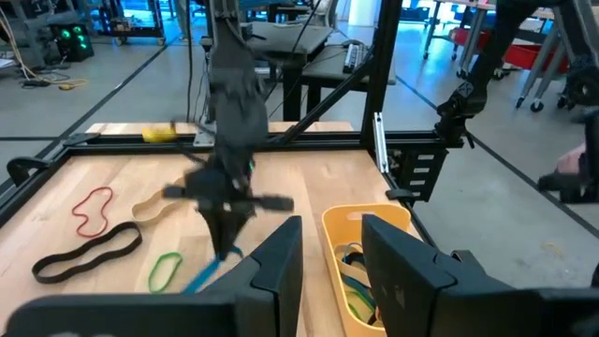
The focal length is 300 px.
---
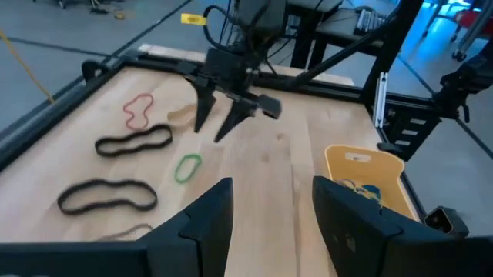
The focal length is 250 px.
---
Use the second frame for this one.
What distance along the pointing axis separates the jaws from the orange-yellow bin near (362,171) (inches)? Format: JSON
{"result_in": 12.8}

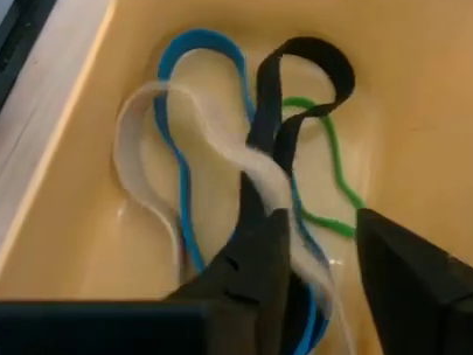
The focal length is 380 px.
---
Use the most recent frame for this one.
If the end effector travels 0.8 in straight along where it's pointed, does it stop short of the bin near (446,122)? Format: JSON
{"result": true}

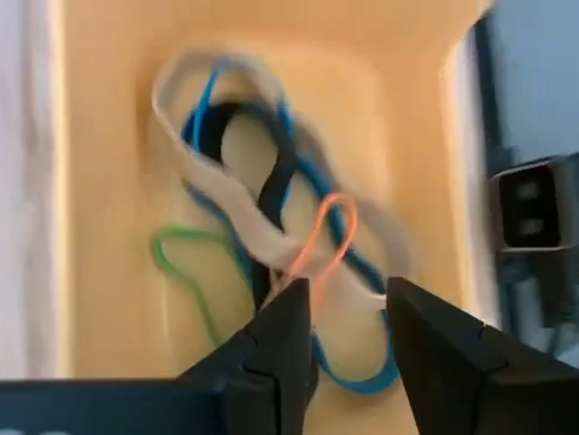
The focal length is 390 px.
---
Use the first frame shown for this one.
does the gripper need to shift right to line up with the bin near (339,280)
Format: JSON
{"result": true}

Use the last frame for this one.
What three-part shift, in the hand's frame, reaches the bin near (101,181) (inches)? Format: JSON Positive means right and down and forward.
{"right_in": -4.0, "down_in": -0.5, "forward_in": 2.8}

